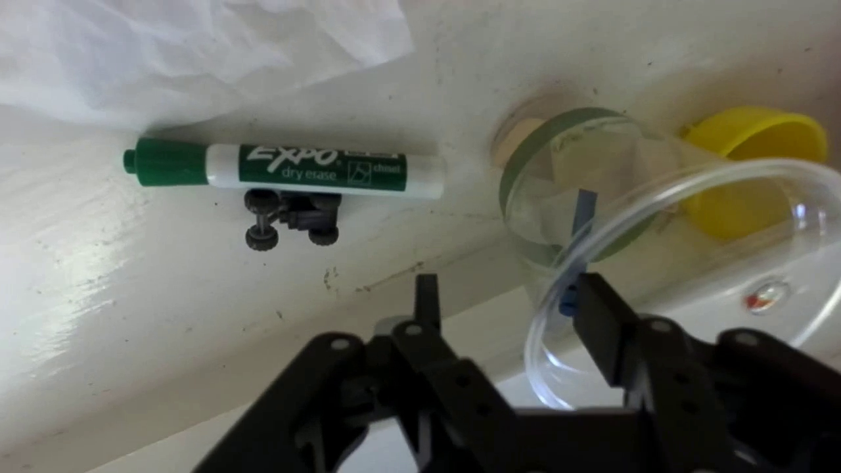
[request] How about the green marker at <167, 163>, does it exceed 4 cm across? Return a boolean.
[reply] false
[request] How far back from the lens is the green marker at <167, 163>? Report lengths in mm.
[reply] approx. 176 mm
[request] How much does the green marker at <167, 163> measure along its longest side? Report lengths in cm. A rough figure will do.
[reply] approx. 12 cm
